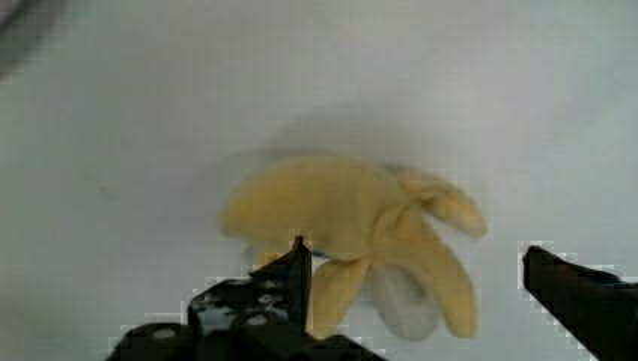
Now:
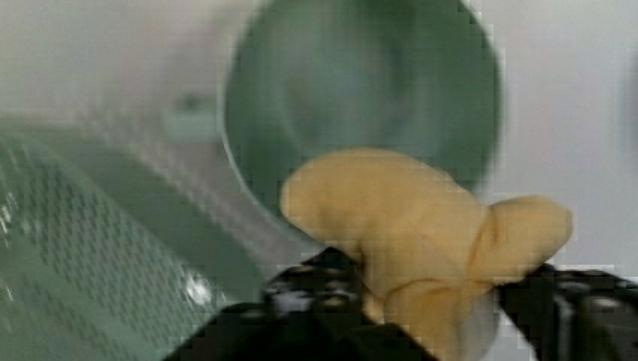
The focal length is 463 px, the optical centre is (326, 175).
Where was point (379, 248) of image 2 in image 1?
moved
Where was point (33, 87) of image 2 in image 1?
out of view
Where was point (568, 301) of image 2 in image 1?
on the gripper
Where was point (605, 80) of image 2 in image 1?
out of view
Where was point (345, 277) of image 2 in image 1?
on the gripper
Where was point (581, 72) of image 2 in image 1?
out of view
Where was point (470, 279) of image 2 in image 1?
moved
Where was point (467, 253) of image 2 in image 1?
moved
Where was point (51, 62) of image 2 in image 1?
out of view
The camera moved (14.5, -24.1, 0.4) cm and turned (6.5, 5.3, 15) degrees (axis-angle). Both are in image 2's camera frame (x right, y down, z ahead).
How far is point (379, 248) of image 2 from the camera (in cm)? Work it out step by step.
Match in image 1: it moved, so can't triangulate
Estimated depth ≈ 14.0 cm
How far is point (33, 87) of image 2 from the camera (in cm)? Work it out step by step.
Match in image 1: out of view, so can't triangulate
Estimated depth ≈ 29.2 cm
